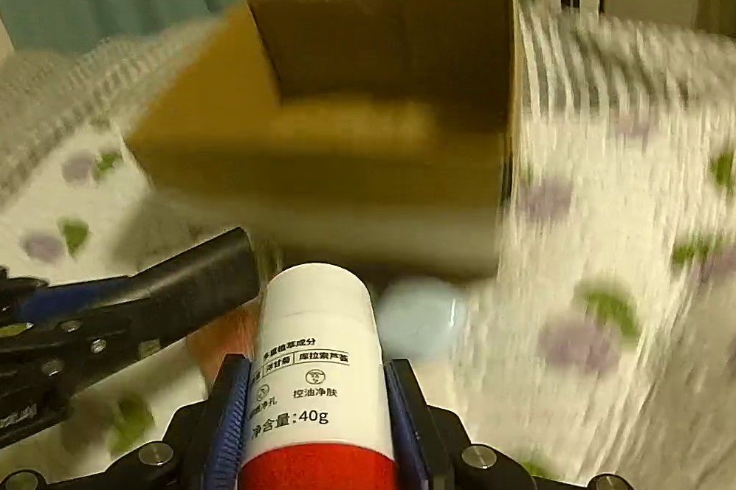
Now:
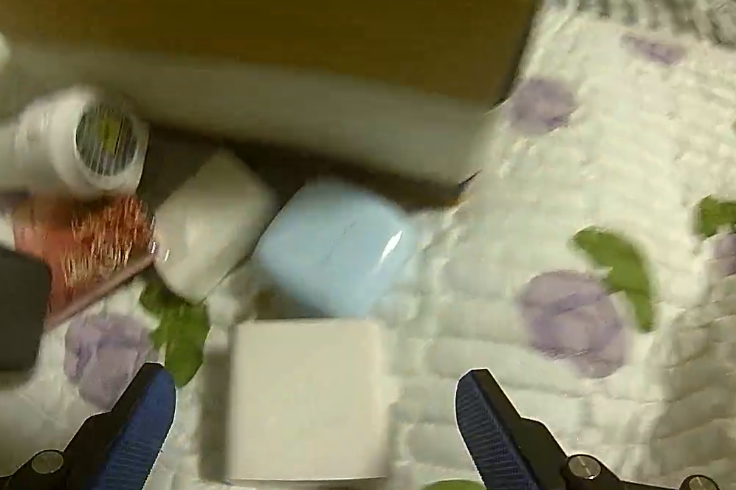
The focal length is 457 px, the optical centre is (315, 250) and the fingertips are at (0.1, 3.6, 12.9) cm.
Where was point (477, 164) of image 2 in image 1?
[502, 252]
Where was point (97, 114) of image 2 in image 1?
[248, 244]
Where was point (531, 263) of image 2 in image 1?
[548, 308]
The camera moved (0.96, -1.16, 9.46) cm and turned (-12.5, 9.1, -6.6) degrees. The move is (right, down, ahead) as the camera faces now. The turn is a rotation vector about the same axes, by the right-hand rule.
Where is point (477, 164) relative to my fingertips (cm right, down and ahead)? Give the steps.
Same point in image 1: (502, 252)
Lens distortion: too large to triangulate
Depth ≈ 14.7 cm
Right of the camera ≈ 5.5 cm
Down from the camera ≈ -2.9 cm
From the fingertips = (right, down, depth) − fingertips = (5.5, -2.9, 14.7) − (0.1, 3.6, 12.9) = (5.4, -6.5, 1.8) cm
Would the fingertips close on that exact spot? no
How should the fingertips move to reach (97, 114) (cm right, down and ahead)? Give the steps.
Same point in image 1: (248, 244)
Lens distortion: too large to triangulate
Depth ≈ 14.7 cm
Right of the camera ≈ -7.9 cm
Down from the camera ≈ -4.9 cm
From the fingertips = (right, down, depth) − fingertips = (-7.9, -4.9, 14.7) − (0.1, 3.6, 12.9) = (-8.0, -8.5, 1.8) cm
Would the fingertips close on that exact spot? no
